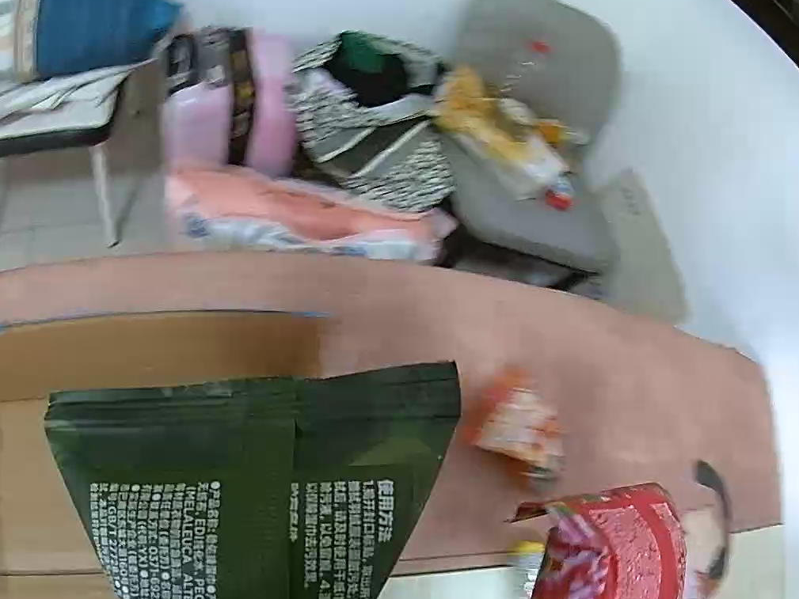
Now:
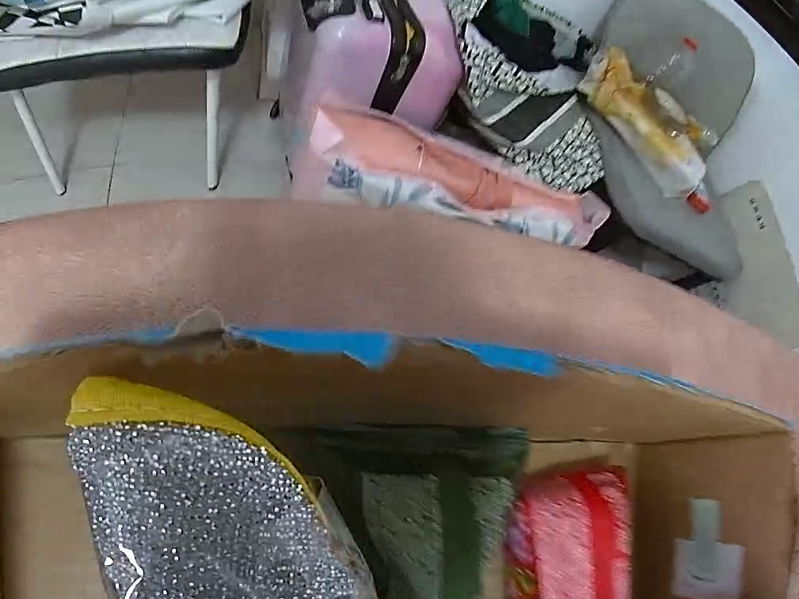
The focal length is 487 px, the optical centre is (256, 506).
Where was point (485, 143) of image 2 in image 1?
[329, 179]
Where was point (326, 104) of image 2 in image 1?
[179, 166]
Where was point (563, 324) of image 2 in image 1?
[209, 304]
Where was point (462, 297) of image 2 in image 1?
[122, 302]
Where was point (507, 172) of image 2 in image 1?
[350, 202]
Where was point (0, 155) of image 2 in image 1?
out of view
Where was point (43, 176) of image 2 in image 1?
out of view
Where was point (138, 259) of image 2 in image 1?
out of view
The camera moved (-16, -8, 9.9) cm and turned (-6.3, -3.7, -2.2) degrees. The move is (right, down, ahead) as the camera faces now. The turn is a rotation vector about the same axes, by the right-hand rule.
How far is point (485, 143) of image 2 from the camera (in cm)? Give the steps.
In image 1: (329, 179)
Lens distortion: too large to triangulate
Depth ≈ 54.0 cm
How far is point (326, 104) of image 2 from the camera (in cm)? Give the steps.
In image 1: (179, 166)
Lens distortion: too large to triangulate
Depth ≈ 51.0 cm
